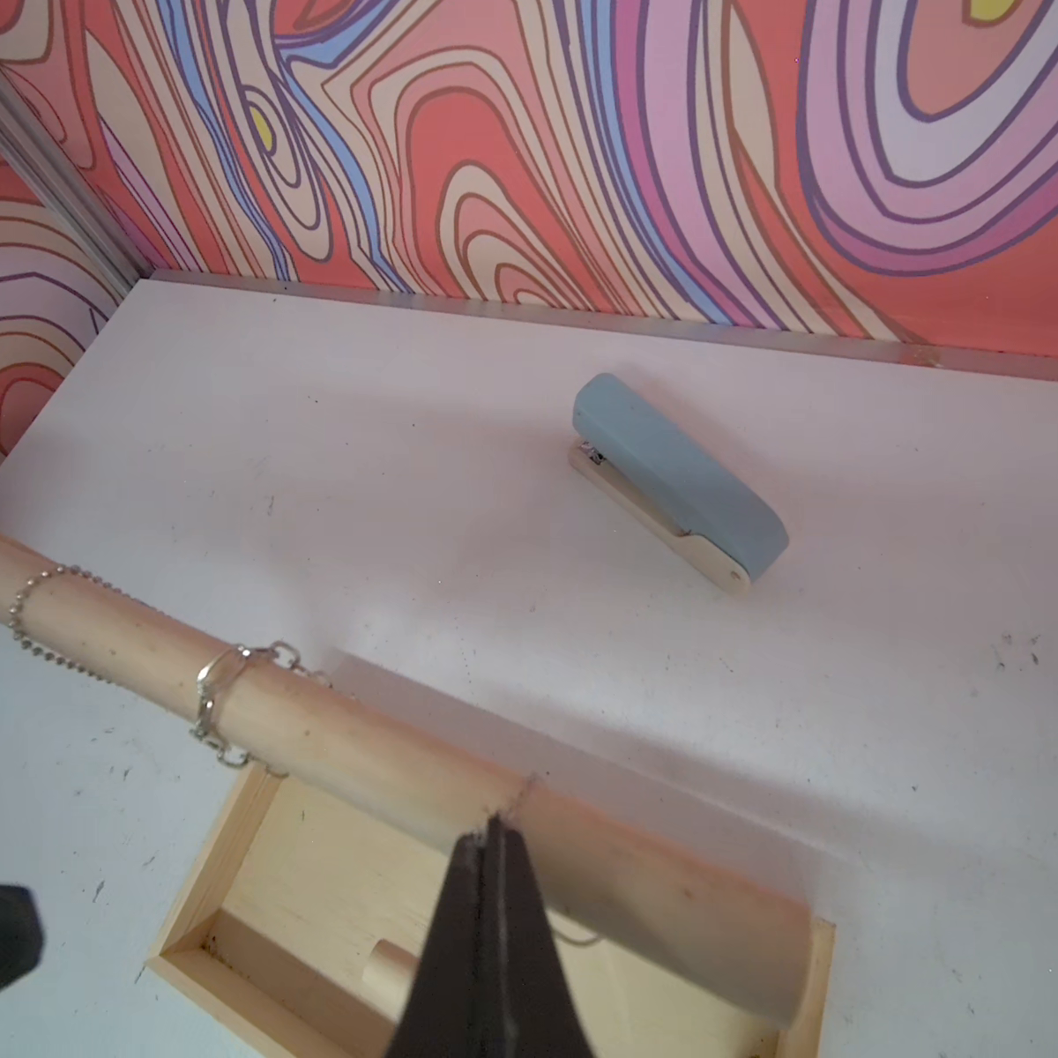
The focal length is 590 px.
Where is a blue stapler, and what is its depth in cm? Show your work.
Position in the image: (637, 457)
Edges: (574, 404), (769, 565)
Size in pixels = √((769 - 574)² + (565 - 404)²) = 253 px
Real size ≈ 14.8 cm
Depth = focal length × real size / size in pixels = 590 × 14.8 / 253 = 34.5 cm
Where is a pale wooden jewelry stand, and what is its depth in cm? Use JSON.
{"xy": [295, 927], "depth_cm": 33.3}
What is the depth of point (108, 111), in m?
0.53
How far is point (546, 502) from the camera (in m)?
0.43
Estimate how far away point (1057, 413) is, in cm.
37.9
